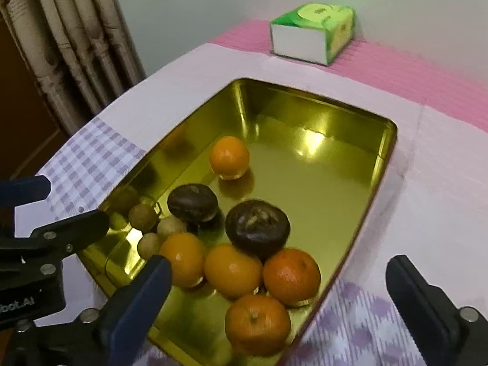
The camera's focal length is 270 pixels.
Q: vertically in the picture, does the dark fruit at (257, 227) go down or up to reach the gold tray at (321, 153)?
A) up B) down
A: A
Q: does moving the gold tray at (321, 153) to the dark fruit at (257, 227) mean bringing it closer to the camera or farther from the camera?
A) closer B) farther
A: A
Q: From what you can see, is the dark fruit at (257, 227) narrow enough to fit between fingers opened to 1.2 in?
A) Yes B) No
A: B
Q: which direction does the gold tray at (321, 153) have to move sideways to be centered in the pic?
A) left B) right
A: A
